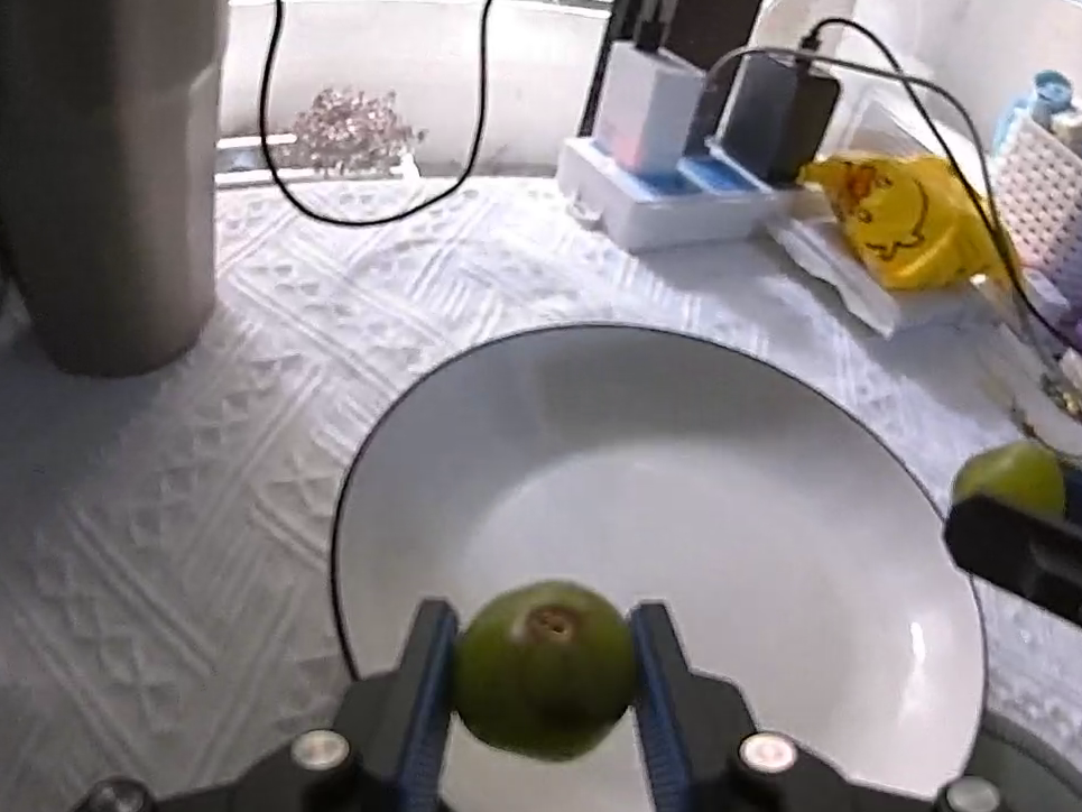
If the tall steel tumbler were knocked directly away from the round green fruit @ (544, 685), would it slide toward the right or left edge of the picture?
Left.

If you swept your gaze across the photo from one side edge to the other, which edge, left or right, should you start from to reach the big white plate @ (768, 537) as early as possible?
Right.

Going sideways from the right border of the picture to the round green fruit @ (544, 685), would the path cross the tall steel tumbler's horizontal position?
No.

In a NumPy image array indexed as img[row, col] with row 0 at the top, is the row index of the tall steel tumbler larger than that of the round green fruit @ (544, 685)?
No.

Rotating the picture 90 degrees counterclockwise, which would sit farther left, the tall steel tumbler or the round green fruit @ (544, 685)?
The tall steel tumbler.

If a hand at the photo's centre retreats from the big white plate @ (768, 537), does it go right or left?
Left.

